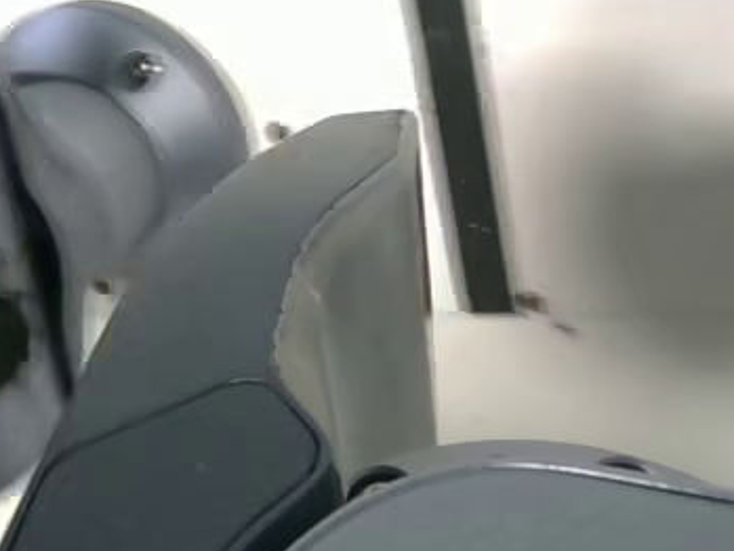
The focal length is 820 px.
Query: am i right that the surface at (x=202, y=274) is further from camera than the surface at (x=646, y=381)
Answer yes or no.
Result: No.
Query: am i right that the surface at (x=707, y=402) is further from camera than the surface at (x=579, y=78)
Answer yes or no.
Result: Yes.
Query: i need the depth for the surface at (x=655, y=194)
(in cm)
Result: 25.1 cm.
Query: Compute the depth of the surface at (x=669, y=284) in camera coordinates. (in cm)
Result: 26.5 cm.
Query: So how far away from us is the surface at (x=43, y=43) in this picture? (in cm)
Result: 27.0 cm.
